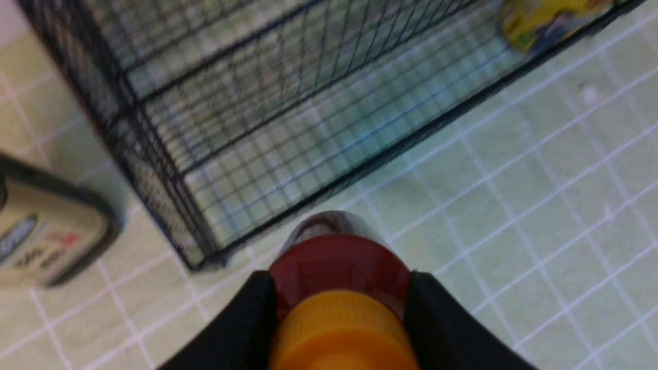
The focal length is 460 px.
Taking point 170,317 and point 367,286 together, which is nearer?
point 367,286

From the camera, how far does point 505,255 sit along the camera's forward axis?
37.1 centimetres

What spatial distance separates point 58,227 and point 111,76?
0.480 feet

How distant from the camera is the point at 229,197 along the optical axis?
1.168 feet

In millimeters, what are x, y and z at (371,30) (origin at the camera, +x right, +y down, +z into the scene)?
(33, -133, 385)

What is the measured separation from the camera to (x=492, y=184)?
378 mm

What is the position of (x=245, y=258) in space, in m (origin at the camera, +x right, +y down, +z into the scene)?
(-0.065, 0.051, 0.351)

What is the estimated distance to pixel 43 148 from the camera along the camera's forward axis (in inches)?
13.77

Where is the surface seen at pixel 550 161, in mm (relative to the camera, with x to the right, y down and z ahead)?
(181, -25, 385)

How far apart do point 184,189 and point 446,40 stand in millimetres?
244

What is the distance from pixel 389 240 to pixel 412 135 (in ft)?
0.418

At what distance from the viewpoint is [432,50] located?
0.387 m

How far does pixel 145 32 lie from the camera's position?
0.368 m

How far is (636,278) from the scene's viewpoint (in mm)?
379

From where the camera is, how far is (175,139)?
1.174ft

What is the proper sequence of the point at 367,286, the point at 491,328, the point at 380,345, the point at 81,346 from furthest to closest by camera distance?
1. the point at 491,328
2. the point at 81,346
3. the point at 367,286
4. the point at 380,345

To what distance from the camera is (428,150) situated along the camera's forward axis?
37.6 cm

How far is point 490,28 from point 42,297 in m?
0.409

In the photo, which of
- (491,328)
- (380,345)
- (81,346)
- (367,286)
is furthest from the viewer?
(491,328)

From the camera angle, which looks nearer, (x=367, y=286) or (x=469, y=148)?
(x=367, y=286)

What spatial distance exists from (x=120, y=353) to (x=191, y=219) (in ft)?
0.377

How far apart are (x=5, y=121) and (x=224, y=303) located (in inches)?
8.45

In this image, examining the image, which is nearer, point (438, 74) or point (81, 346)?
point (81, 346)
